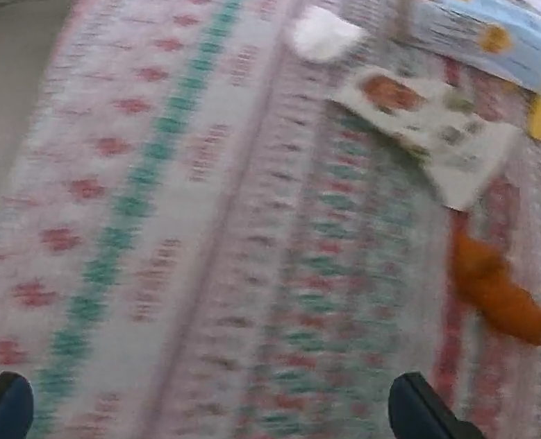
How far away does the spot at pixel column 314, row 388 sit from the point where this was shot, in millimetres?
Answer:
I'd say 161 millimetres.
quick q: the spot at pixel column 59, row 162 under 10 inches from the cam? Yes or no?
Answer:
yes
